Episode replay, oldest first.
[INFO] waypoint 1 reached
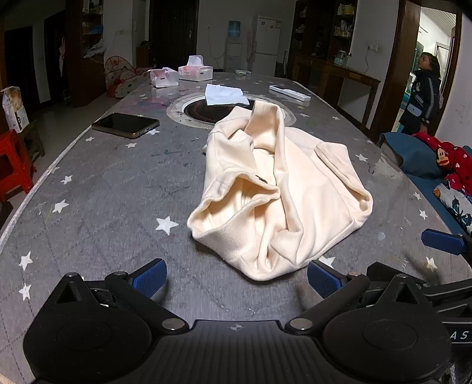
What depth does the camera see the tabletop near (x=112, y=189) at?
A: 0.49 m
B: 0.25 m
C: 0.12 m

B

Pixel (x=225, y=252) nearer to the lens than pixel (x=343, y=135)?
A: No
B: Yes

B

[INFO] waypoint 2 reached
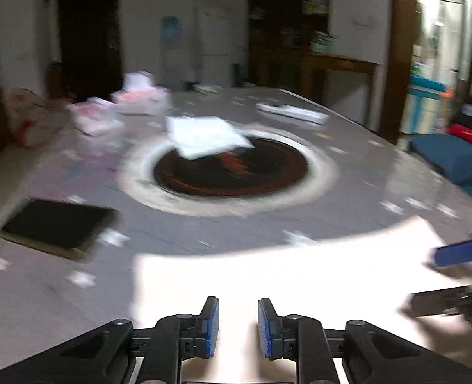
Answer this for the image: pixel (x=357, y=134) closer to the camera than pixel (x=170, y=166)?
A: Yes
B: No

B

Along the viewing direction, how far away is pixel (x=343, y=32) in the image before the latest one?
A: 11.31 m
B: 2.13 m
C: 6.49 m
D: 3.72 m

B

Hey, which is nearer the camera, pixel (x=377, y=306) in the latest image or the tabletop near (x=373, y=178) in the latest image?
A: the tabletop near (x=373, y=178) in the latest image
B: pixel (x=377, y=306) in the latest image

B

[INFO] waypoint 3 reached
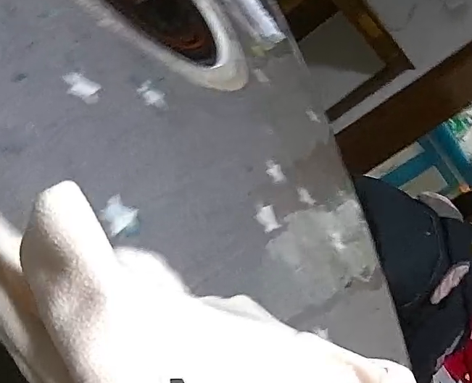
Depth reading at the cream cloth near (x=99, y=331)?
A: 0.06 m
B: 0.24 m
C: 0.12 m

C

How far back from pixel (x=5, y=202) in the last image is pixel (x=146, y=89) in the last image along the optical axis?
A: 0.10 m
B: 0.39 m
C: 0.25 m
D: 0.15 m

D

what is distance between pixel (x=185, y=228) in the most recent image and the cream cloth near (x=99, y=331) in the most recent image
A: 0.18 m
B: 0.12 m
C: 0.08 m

A

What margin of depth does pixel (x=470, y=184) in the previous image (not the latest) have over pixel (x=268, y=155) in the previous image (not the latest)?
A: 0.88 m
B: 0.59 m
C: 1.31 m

B

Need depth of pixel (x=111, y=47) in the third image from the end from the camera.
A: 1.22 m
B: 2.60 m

B

